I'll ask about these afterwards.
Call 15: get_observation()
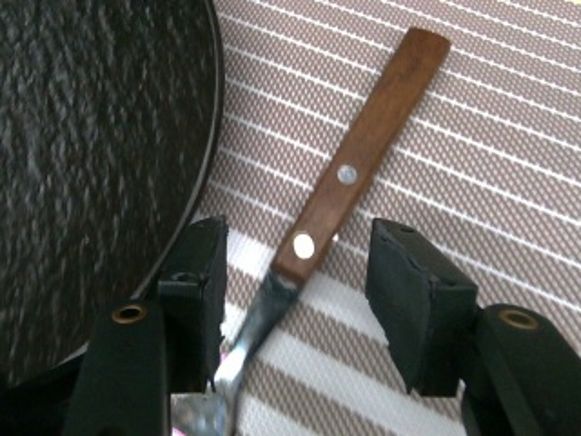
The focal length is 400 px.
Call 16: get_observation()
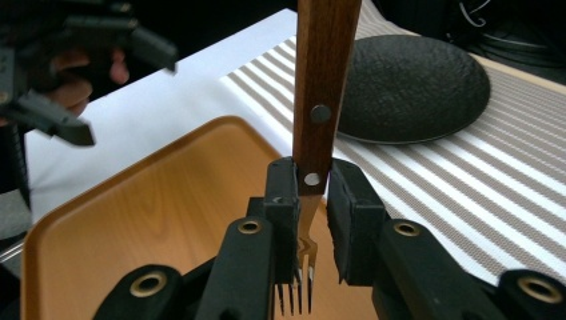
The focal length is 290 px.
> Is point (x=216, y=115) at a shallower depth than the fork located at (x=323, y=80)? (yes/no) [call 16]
No.
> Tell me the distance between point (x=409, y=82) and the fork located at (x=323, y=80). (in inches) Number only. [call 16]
12.8
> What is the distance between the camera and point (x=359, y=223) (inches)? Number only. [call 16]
2.8
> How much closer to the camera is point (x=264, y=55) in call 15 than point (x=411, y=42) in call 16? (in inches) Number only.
9.4
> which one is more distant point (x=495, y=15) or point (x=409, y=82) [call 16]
point (x=495, y=15)
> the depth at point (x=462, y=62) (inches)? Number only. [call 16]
13.7
